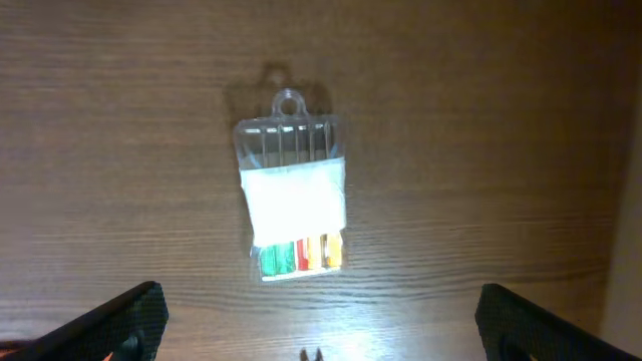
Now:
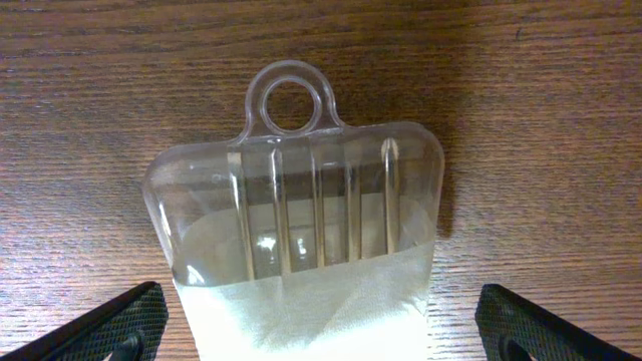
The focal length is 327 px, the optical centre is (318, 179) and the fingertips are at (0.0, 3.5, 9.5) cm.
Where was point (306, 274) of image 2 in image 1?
[295, 166]
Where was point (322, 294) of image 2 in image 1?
[301, 174]
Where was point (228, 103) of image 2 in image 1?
[258, 107]
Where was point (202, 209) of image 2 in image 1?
[256, 140]
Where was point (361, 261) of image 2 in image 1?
[315, 162]
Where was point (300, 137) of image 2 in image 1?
[294, 115]
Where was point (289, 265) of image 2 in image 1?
[288, 164]
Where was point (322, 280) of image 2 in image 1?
[301, 168]
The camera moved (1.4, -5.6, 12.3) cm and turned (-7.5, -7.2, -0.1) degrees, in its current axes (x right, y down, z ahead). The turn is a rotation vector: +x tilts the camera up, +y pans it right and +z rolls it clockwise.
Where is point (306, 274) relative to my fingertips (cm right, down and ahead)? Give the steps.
Same point in image 1: (295, 166)
Lens distortion: small
With the camera's turn undone = (295, 166) rotated by (7.5, 7.2, 0.1) degrees = (336, 123)
Parallax in y = 123 - 274 = -151 px
Pixels from centre = 123 - 179 = -56 px
Depth = (focal length · move down - pixels from centre · move ahead) / parallax = (327 · (-5.6) - (-56) · 12.3) / (-151) = (-1831.2 - (-688.8)) / (-151) = -1142.4 / (-151) = 7.6 cm
Right of the camera = (x - centre x) · depth / focal length = (306 - 318) · 7.6 / 327 = -0.3 cm
Down from the camera = (y - centre y) · depth / focal length = (274 - 179) · 7.6 / 327 = 2.2 cm
Offset = (right, down, depth) - fingertips = (-0.3, 2.2, 7.6) - (0.0, 3.5, 9.5) = (-0.3, -1.3, -1.9) cm
Would the fingertips close on that exact spot? no
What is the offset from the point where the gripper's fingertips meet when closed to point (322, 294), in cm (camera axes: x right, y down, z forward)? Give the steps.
Same point in image 1: (301, 174)
Lens distortion: small
With the camera's turn undone = (301, 174) rotated by (7.5, 7.2, 0.1) degrees = (342, 131)
Parallax in y = 131 - 294 = -163 px
Pixels from centre = 131 - 179 = -48 px
Depth = (focal length · move down - pixels from centre · move ahead) / parallax = (327 · (-5.6) - (-48) · 12.3) / (-163) = (-1831.2 - (-590.4)) / (-163) = -1240.8 / (-163) = 7.6 cm
Right of the camera = (x - centre x) · depth / focal length = (322 - 318) · 7.6 / 327 = 0.1 cm
Down from the camera = (y - centre y) · depth / focal length = (294 - 179) · 7.6 / 327 = 2.7 cm
Offset = (right, down, depth) - fingertips = (0.1, 2.7, 7.6) - (0.0, 3.5, 9.5) = (0.1, -0.8, -1.9) cm
Would the fingertips close on that exact spot? maybe
